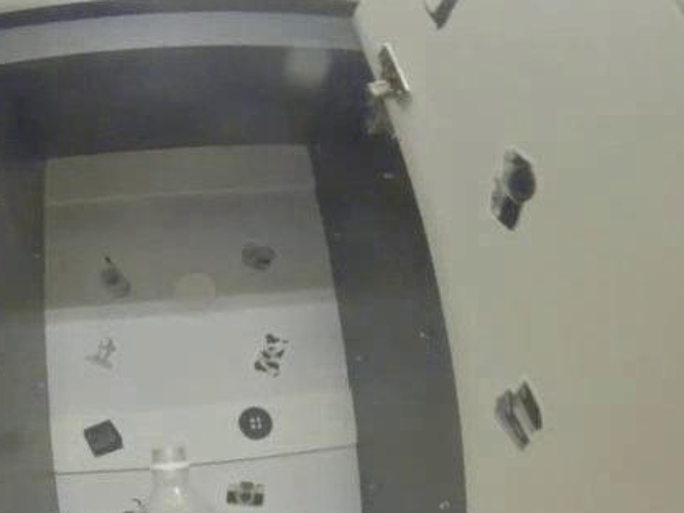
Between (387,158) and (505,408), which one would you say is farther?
(387,158)

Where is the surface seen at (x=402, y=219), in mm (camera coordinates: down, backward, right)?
(-39, -482, 56)

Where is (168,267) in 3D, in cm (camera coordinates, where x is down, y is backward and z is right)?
(1.3, -63.6, -21.8)

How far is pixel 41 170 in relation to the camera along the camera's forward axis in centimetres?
62.2

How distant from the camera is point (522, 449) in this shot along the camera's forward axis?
28.8 centimetres

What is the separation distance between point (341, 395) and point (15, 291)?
40.1cm

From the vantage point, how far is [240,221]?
69.1 centimetres

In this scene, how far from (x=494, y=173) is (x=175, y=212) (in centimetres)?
47.3

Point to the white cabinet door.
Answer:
[666, 298]

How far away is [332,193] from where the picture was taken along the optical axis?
66.6 centimetres

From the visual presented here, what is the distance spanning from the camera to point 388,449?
1.681ft

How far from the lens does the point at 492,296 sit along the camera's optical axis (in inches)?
12.91

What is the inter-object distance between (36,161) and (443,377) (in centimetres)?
56.6

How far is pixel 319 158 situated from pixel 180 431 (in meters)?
0.439

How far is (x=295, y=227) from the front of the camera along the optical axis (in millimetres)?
708

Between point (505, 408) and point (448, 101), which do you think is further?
point (448, 101)

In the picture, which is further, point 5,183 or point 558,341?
point 5,183

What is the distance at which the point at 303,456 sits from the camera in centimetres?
57.9
